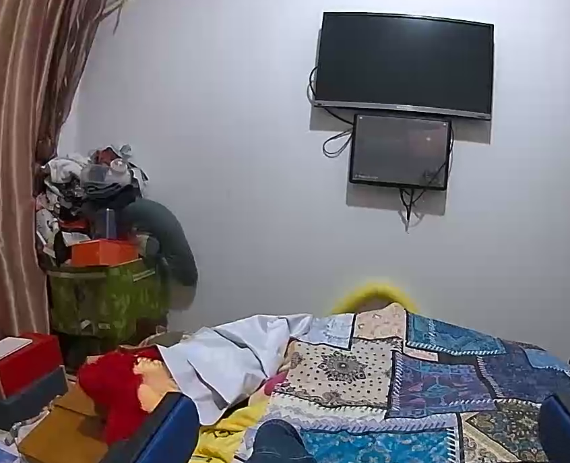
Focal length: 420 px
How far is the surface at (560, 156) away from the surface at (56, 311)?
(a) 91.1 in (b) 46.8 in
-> a
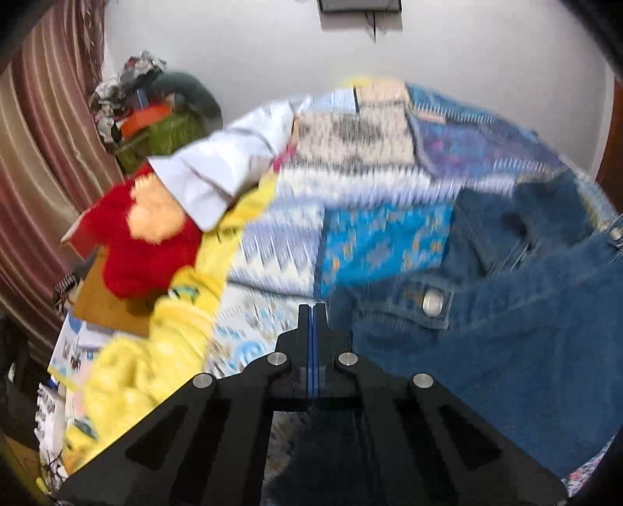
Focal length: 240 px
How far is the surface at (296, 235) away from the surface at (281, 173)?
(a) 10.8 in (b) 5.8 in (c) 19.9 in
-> b
